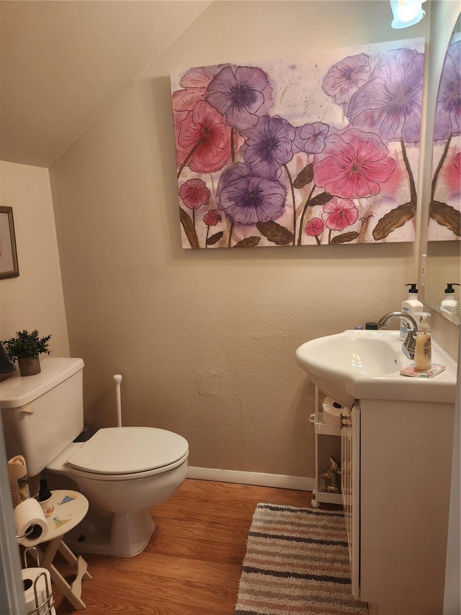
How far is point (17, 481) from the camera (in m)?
1.377
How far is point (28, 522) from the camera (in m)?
1.036
